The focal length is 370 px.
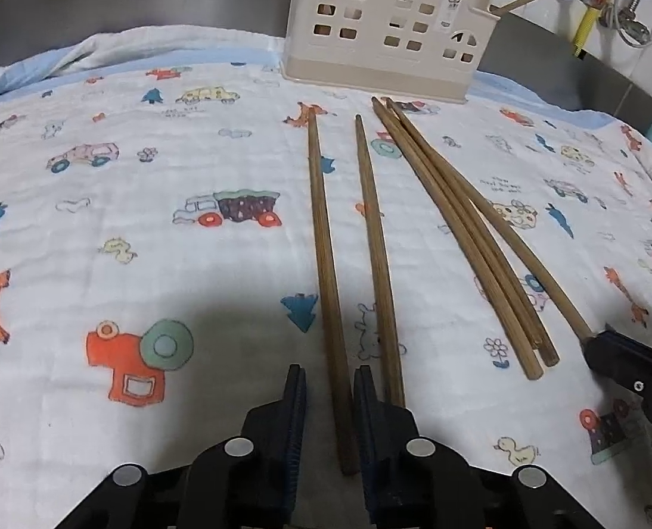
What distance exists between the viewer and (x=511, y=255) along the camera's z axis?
0.639ft

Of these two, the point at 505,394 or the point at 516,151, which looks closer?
the point at 505,394

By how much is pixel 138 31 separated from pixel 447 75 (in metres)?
0.318

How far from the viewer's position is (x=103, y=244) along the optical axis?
151mm

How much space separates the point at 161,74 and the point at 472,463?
368 mm

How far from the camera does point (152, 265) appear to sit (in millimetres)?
149

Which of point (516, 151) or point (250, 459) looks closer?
point (250, 459)

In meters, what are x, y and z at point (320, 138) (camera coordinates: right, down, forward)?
(-0.004, -0.085, 0.238)

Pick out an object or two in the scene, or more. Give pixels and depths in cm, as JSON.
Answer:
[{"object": "printed cloth", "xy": [89, 268], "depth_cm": 14.1}, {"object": "beige plastic utensil holder", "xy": [386, 23], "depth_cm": 26.3}]

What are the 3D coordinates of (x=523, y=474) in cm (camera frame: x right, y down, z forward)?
(4.3, 4.5, 6.1)

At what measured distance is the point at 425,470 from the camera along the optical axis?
0.221 ft

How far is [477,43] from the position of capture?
0.948 ft

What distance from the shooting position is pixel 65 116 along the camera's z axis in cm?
22.2

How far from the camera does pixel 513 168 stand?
0.875 feet

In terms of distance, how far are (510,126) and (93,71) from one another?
17.29 inches

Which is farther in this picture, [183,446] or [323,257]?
[323,257]

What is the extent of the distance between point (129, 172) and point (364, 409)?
7.12 inches

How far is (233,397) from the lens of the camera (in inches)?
4.70
